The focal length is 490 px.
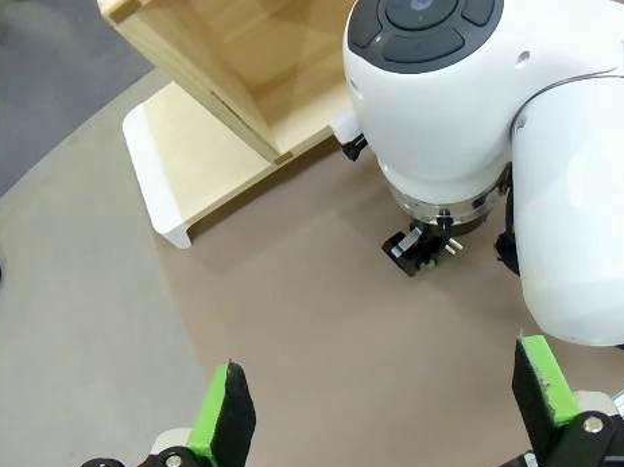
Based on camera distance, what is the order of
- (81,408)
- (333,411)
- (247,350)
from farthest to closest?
(81,408)
(247,350)
(333,411)

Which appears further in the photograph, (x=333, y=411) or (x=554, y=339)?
(x=333, y=411)

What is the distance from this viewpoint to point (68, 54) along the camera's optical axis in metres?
2.011

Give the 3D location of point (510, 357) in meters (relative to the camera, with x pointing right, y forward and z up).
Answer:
(0.201, 0.461, -0.128)

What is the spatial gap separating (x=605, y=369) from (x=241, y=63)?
0.529 meters

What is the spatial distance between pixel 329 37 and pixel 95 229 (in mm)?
1459

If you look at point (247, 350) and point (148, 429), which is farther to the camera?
point (148, 429)

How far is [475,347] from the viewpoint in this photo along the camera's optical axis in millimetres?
475

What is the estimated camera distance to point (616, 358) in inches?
16.56

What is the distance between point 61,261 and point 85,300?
216 mm

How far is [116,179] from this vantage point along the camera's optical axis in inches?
67.50

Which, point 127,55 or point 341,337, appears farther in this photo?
point 127,55

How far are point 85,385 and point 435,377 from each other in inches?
59.96

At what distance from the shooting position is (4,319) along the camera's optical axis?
1.807 meters

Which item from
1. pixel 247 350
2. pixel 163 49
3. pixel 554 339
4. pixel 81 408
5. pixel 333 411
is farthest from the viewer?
pixel 81 408

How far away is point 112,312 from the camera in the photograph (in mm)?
1606

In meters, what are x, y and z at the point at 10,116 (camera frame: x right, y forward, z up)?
(-1.521, 2.081, 0.576)

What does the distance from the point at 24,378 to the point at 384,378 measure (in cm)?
180.0

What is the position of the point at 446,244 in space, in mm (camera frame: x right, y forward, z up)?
(138, 487, -11)

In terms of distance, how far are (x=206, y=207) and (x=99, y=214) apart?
1346 mm

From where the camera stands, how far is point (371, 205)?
1.787 feet

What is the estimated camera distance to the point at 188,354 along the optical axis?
1.478 metres

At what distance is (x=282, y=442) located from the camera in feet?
1.706
